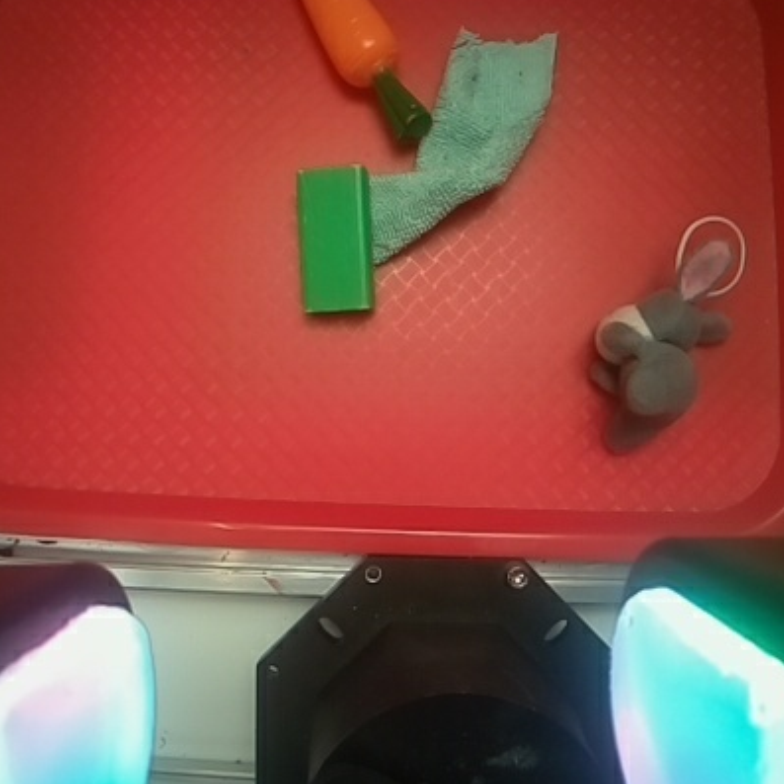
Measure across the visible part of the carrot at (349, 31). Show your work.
Actual size ≈ 2.9 cm
Opposite edges: (324, 44), (380, 15)
Apparent size = √((380 − 324)² + (44 − 15)²) = 63 px
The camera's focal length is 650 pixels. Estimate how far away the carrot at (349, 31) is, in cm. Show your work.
Depth = focal length × actual size / apparent size = 650 × 2.9 / 63 = 29.9 cm
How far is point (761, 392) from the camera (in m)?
0.297
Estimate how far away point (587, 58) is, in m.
0.310
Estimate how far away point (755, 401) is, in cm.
29.7
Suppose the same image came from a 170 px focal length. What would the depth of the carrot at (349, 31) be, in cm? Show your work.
Depth = focal length × actual size / apparent size = 170 × 2.9 / 63 = 7.8 cm
